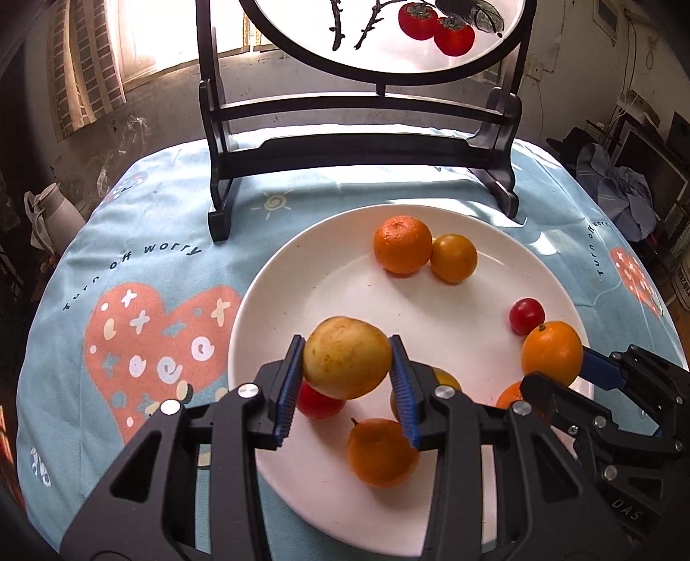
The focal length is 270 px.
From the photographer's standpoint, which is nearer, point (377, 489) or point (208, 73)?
point (377, 489)

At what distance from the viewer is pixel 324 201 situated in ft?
0.89

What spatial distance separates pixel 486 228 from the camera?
21.4 centimetres

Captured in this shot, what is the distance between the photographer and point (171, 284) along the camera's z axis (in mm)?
192

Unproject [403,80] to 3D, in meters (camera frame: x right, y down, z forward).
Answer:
(0.059, -0.195, 0.211)

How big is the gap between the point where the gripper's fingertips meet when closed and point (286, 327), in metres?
0.06

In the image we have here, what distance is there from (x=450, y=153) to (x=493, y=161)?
0.225ft

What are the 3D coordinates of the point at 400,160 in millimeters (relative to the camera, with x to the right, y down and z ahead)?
(65, -133, 287)

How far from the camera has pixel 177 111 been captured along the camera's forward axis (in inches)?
25.12

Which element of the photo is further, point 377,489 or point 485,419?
point 377,489

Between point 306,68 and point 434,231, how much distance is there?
0.77 m

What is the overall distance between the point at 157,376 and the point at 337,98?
0.943 feet

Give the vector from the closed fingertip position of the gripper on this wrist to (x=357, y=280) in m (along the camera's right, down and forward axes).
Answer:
(0.010, -0.030, 0.073)

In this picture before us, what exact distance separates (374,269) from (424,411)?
14.6 cm

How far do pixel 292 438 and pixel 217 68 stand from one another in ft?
1.01

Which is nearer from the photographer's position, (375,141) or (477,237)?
(477,237)

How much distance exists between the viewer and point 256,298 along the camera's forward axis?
0.16 meters

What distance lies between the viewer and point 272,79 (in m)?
0.65

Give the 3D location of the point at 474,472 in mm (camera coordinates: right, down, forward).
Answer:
(31, 47, 44)

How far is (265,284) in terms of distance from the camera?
169 mm

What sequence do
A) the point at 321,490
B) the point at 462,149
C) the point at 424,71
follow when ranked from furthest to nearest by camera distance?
1. the point at 462,149
2. the point at 424,71
3. the point at 321,490

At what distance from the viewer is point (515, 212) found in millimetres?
283

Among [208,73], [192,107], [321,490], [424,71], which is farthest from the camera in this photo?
[192,107]

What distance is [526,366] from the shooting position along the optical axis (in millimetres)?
107

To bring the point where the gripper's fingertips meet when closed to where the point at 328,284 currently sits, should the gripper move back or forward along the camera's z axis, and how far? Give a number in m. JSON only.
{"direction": "forward", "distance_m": 0.067}

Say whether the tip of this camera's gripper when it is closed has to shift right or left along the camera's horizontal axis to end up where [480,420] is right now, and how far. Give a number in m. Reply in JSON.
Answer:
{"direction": "right", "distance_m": 0.043}

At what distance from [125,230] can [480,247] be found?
0.39 m
